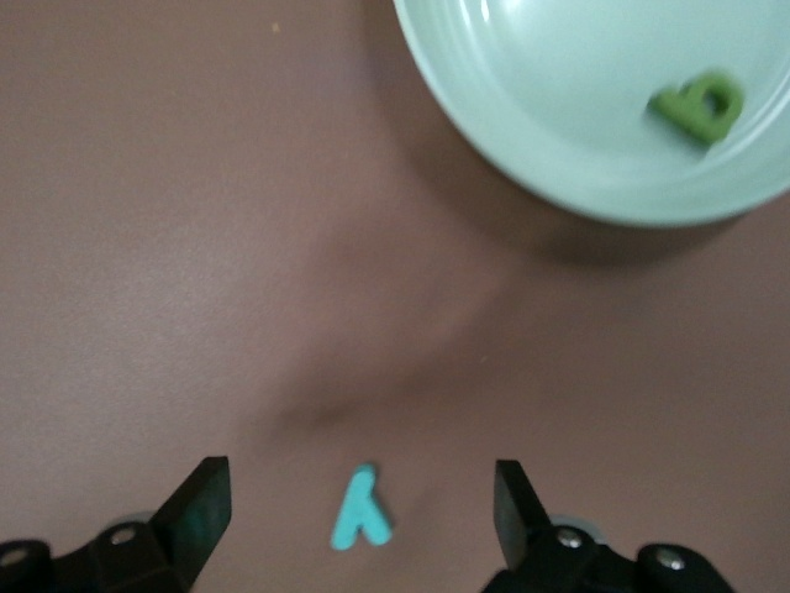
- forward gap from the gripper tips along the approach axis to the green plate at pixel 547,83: 1.4 inches.
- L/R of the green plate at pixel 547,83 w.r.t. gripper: Right.
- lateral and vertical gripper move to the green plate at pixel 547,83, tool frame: Right: 2.7 inches, then up: 5.5 inches.
